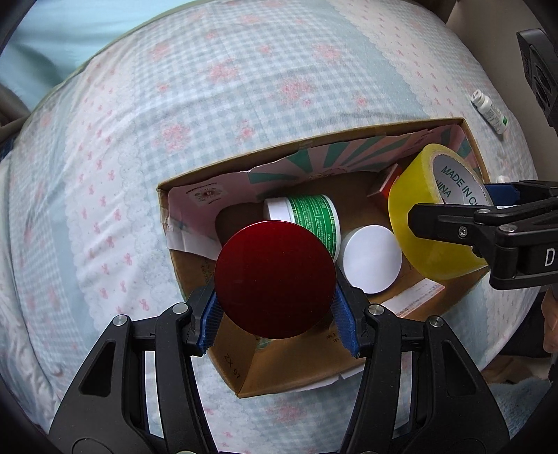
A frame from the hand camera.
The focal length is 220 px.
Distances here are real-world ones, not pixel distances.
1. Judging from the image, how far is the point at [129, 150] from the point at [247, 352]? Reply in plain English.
A straight line from the point at [129, 150] to the point at [247, 352] would be 11.4 inches long.
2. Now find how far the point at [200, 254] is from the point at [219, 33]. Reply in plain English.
The distance from the point at [219, 33] to the point at [200, 254] is 14.3 inches.
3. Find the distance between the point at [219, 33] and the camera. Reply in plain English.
The camera is separated from the point at [219, 33] by 10.4 inches.
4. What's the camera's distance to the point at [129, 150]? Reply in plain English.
The distance between the lens and the point at [129, 150] is 9.3 inches.
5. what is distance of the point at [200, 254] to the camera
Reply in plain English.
Seen from the camera, the point at [200, 254] lies at a depth of 6.2 inches.
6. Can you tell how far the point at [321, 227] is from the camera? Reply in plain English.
The distance between the lens and the point at [321, 227] is 6.6 inches.
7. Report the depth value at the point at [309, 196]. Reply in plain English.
The z-distance from the camera to the point at [309, 196] is 7.3 inches.
